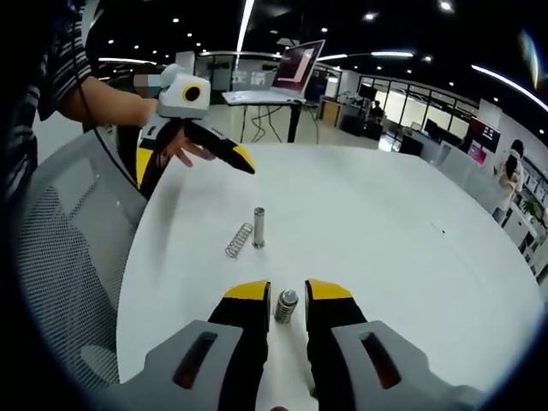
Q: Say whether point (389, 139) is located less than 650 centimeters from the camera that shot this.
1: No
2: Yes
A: 2
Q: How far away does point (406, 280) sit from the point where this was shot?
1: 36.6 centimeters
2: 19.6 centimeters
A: 2
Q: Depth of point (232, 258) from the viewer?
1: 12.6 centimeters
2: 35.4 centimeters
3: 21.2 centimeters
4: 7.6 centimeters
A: 3
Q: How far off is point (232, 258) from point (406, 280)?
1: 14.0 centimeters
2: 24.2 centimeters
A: 2
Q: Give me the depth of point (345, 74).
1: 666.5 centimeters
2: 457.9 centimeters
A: 2
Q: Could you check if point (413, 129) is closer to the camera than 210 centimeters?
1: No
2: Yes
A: 1
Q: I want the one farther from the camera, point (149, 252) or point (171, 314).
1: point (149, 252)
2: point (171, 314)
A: 1
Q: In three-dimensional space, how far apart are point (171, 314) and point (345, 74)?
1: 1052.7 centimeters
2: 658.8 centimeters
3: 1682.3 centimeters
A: 2
